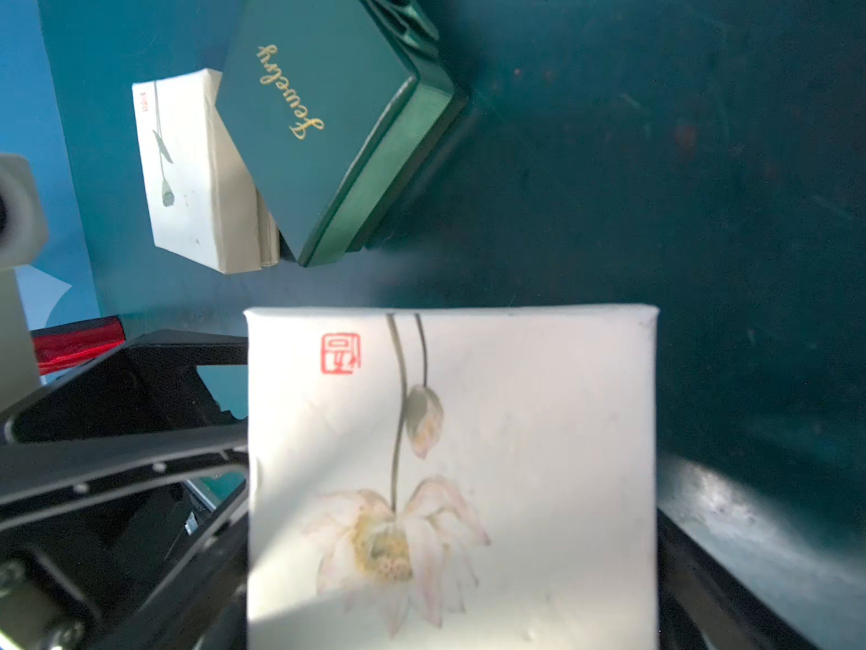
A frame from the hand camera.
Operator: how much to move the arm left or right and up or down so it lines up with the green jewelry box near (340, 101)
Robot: 0.038 m to the left; 0.094 m up
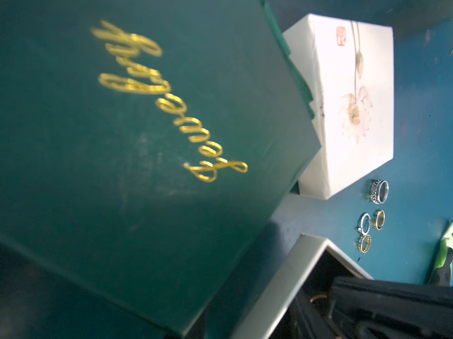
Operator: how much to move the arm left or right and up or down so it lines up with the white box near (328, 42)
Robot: 0.038 m to the right; 0.101 m up
